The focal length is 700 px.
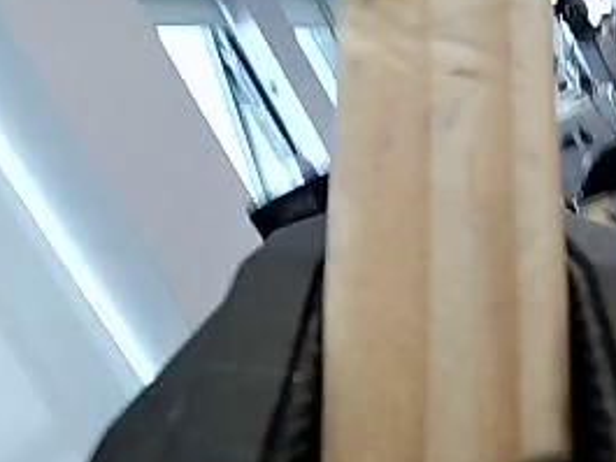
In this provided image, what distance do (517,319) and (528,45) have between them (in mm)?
29

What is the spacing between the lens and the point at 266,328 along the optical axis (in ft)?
0.225

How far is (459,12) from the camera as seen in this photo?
0.236ft

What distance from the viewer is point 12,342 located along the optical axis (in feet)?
5.128

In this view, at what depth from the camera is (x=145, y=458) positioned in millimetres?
61

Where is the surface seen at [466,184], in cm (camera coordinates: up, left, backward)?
(0.5, -1.5, -6.8)

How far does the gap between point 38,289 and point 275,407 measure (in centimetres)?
158.2

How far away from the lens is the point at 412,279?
67 mm

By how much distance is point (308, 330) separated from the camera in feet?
0.228

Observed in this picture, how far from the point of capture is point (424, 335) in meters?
0.066

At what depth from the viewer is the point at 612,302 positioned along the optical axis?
0.065 metres

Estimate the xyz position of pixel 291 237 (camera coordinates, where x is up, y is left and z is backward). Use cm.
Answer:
(-0.1, 0.2, -8.3)

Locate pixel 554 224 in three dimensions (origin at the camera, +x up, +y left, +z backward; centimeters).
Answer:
(0.1, -2.5, -6.8)

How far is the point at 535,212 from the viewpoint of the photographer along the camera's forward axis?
0.221 ft
